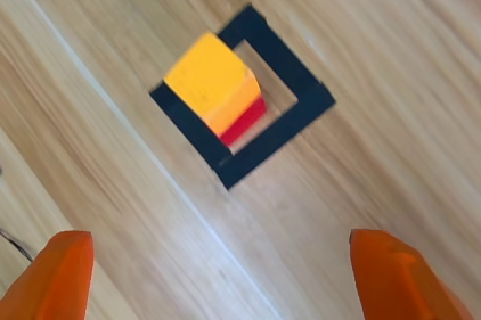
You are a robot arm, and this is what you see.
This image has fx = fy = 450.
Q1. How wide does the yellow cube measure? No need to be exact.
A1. 0.05 metres

